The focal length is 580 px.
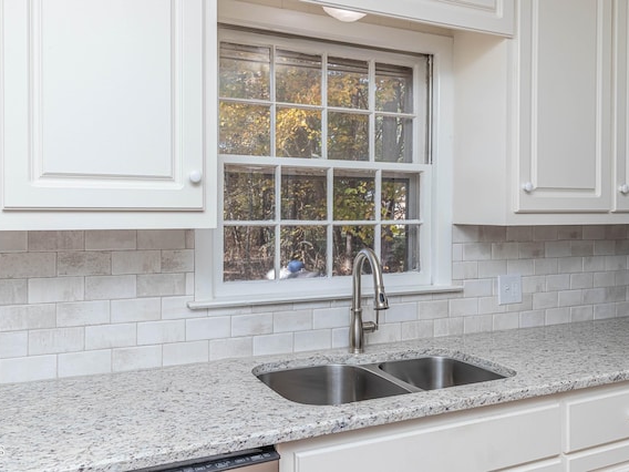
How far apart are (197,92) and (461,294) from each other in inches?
51.3

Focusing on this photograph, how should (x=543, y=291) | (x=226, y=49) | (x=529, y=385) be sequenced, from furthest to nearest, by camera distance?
(x=543, y=291) > (x=226, y=49) > (x=529, y=385)

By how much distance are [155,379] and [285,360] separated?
0.41 meters

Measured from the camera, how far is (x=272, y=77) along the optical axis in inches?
78.0

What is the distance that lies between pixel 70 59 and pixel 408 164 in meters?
1.26

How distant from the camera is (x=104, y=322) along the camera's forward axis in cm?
171

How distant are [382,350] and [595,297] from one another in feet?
3.80

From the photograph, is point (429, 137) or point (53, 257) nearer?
point (53, 257)

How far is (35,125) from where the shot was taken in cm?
133

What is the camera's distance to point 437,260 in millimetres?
2229

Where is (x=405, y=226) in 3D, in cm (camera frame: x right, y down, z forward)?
(35, -4, 224)

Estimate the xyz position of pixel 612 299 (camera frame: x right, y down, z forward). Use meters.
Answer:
(1.34, 0.29, 2.59)

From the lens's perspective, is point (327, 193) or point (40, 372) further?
point (327, 193)

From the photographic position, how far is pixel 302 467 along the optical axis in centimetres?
129

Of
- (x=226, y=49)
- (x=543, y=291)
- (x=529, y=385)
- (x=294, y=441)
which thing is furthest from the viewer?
(x=543, y=291)

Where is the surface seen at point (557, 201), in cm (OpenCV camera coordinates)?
(85, -12, 201)

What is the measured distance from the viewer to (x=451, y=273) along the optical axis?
2244 millimetres

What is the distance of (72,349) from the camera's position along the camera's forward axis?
1.67 m

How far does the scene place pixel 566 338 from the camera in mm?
2152

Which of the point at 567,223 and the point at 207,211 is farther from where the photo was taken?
the point at 567,223

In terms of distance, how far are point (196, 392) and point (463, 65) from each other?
1492 mm

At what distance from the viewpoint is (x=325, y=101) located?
2.06 metres

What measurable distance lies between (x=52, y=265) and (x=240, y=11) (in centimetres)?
97
